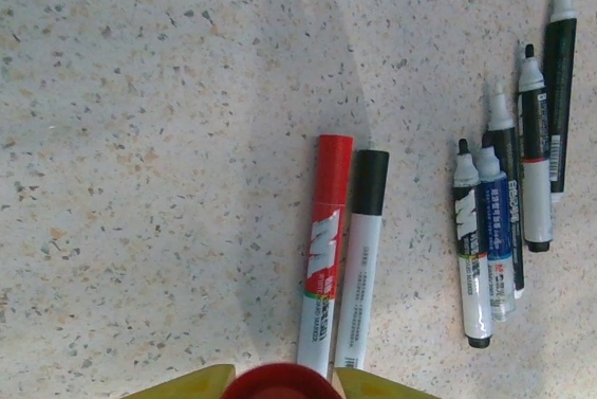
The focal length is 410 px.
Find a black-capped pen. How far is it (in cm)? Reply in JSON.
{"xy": [362, 249], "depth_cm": 20.0}
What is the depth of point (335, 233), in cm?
18.9
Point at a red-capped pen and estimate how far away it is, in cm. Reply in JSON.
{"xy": [322, 249], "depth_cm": 18.9}
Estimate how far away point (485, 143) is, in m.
0.240
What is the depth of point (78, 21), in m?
0.140
